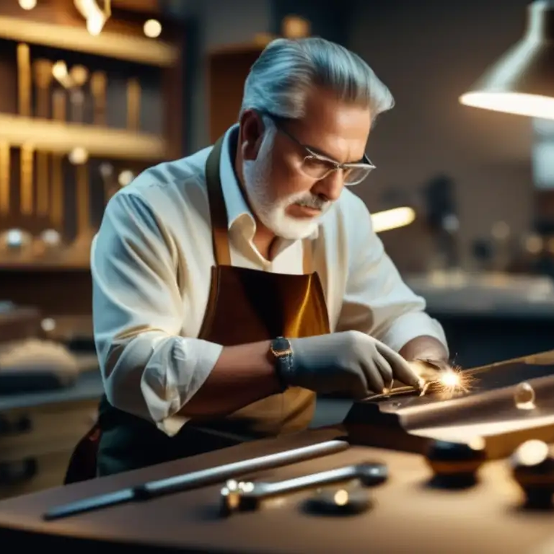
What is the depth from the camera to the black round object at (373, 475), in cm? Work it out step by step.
Edge pixels: (359, 474), (388, 474)
True size across the line of sight ~ 4.0 cm
Size in the image = 388 - 359 = 29 px
Focal length ~ 1050 px
Depth = focal length * true size / size in the image = 1050 * 4.0 / 29 = 144.8 cm
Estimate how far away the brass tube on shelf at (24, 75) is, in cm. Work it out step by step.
Edge pixels: (23, 42), (24, 116)
True size across the line of sight ~ 29.9 cm
Size in the image = sqrt((24 - 23)**2 + (116 - 42)**2) = 74 px
Depth = focal length * true size / size in the image = 1050 * 29.9 / 74 = 424.3 cm
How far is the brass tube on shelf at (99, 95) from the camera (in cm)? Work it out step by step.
Edge pixels: (98, 70), (98, 125)
True size across the line of sight ~ 23.6 cm
Size in the image = 125 - 70 = 55 px
Depth = focal length * true size / size in the image = 1050 * 23.6 / 55 = 450.5 cm
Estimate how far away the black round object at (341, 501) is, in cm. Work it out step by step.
Edge pixels: (303, 503), (372, 503)
True size across the line of sight ~ 8.3 cm
Size in the image = 372 - 303 = 69 px
Depth = focal length * true size / size in the image = 1050 * 8.3 / 69 = 126.3 cm
